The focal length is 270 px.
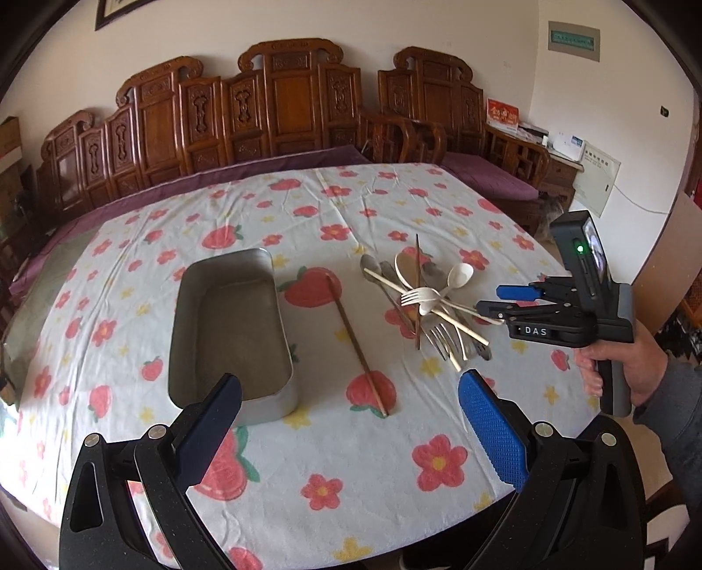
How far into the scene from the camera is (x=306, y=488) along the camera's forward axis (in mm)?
190

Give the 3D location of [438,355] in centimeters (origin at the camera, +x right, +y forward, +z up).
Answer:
(10.0, 29.1, -6.5)

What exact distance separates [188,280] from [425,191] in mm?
553

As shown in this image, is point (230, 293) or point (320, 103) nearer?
point (230, 293)

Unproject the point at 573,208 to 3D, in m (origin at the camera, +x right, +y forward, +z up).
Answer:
(1.535, 1.305, 0.617)

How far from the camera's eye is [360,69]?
1.035 m

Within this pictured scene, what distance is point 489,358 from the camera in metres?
0.286

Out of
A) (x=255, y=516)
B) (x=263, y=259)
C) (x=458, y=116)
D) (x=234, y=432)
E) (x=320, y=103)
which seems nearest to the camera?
(x=255, y=516)

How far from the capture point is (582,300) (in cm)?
15.7

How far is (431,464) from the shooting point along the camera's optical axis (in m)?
0.206

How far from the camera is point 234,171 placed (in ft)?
3.343

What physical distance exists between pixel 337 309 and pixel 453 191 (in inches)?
19.52

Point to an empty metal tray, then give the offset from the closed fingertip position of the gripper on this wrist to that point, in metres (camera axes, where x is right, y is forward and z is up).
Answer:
(233,333), offset (-0.141, 0.171, -0.008)

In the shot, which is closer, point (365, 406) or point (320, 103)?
point (365, 406)

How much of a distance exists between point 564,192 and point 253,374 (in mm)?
1913

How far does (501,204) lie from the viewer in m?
0.986

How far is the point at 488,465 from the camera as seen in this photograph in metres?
0.199

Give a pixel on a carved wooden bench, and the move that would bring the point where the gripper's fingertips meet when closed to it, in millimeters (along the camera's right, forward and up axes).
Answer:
(285, 97), offset (-314, 885, 1014)

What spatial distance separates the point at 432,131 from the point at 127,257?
1.001m
